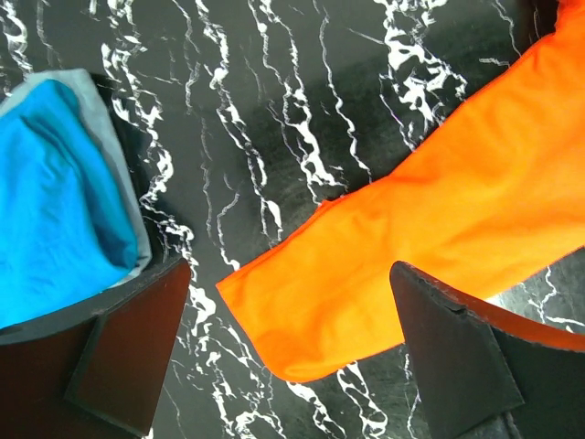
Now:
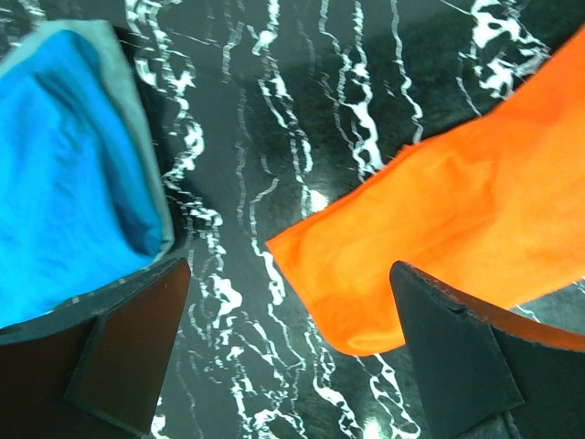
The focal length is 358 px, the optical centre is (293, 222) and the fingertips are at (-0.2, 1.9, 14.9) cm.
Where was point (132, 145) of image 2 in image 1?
[110, 173]
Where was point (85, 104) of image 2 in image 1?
[67, 140]
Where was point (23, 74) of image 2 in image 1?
[13, 118]
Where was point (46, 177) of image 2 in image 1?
[33, 205]
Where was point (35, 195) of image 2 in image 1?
[24, 221]
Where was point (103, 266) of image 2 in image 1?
[85, 280]
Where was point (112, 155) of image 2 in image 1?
[92, 183]
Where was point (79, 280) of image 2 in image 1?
[65, 294]
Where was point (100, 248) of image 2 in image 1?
[82, 264]
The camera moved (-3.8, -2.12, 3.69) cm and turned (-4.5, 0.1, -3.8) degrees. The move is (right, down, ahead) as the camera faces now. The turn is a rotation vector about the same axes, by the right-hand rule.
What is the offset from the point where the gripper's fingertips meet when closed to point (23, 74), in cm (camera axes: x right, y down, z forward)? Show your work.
Match in image 1: (13, 118)
Lens distortion: small, but there's too little parallax to triangulate reliably
Depth by eye ≈ 26.5 cm
Right of the camera ≈ -20.3 cm
Down from the camera ≈ -11.1 cm
Offset = (right, down, depth) - fingertips = (-20.3, -11.1, 26.5) - (-0.2, 1.9, 14.9) = (-20.1, -13.0, 11.6) cm
Between the fingers? no
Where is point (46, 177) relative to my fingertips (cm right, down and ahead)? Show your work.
Match in image 1: (33, 205)
Lens distortion: small
With the camera's turn undone = (33, 205) rotated by (4.5, -0.1, 3.8) degrees = (32, 159)
Parallax in y = 159 - 177 = -18 px
Pixels from centre = 159 - 222 = -63 px
Depth = (focal length · move down - pixels from centre · move ahead) / parallax = (358 · (-2.12) - (-63) · 3.69) / (-18) = (-758.96 - (-232.47)) / (-18) = -526.49 / (-18) = 29.2 cm
Right of the camera ≈ -20.5 cm
Down from the camera ≈ -3.7 cm
Offset = (right, down, depth) - fingertips = (-20.5, -3.7, 29.2) - (-0.2, 1.9, 14.9) = (-20.3, -5.6, 14.3) cm
Between the fingers? no
